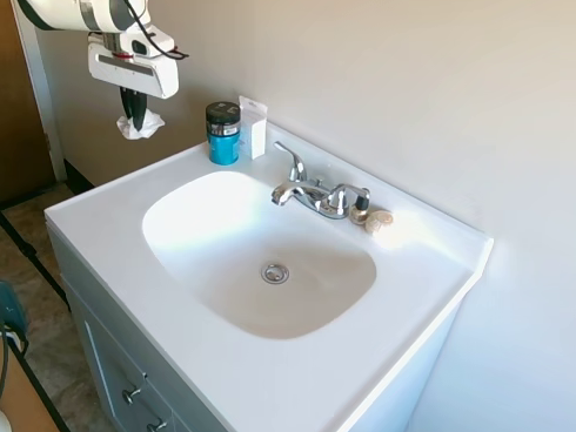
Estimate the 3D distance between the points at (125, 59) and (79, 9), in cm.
15.0
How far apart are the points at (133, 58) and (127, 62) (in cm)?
3.8
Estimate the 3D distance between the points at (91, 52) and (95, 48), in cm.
1.8
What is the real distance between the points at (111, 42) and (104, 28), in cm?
9.5
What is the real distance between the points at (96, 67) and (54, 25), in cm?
18.1
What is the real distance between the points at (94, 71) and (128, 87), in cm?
9.2
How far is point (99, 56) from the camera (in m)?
0.887
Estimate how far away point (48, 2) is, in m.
0.692
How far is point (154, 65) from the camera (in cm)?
80.4
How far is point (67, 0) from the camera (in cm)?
68.8
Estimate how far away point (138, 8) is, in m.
0.740
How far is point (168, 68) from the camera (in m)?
0.826
